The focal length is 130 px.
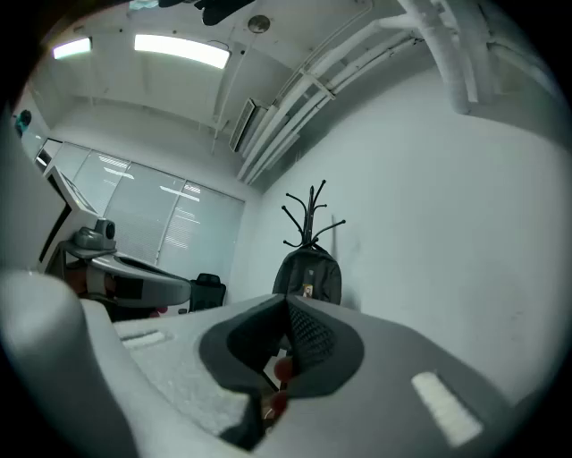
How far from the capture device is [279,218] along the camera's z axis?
171.1cm

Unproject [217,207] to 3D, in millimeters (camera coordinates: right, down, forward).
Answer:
(-1197, -344, 2166)

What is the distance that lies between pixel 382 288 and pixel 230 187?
2.571 metres

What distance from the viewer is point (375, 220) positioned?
688mm

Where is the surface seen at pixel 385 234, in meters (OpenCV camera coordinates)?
(0.519, 0.036, 0.618)

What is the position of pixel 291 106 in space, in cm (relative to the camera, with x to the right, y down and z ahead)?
(5.3, -133.4, 119.3)

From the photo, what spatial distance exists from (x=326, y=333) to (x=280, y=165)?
2.648m

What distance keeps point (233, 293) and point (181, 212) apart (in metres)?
1.543

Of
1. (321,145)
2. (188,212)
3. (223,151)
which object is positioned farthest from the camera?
(223,151)

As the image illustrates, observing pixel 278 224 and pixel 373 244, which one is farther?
pixel 278 224

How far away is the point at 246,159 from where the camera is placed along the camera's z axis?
2.015 metres

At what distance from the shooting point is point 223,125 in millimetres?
1997

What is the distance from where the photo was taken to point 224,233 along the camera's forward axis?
214.0 centimetres

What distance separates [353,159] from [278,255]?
116.6 centimetres

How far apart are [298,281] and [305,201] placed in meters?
0.922

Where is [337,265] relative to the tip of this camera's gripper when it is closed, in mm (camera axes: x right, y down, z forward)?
(242, 122, 491)

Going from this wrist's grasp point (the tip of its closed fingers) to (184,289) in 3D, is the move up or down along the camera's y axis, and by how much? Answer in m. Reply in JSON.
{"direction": "down", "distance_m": 0.020}

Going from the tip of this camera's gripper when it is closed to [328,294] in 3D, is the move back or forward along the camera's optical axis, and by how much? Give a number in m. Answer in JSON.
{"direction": "forward", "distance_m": 0.461}

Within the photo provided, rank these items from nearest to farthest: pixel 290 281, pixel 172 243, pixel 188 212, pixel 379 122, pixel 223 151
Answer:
1. pixel 290 281
2. pixel 379 122
3. pixel 172 243
4. pixel 188 212
5. pixel 223 151

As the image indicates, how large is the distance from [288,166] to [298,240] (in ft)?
4.422

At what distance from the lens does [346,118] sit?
1144 mm

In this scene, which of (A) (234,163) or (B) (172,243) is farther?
(A) (234,163)

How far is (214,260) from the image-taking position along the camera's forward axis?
196.3 cm

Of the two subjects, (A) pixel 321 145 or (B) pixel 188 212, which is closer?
(A) pixel 321 145

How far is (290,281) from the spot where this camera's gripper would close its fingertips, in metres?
0.504

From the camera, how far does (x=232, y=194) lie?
91.92 inches

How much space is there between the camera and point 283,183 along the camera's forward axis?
1957 mm
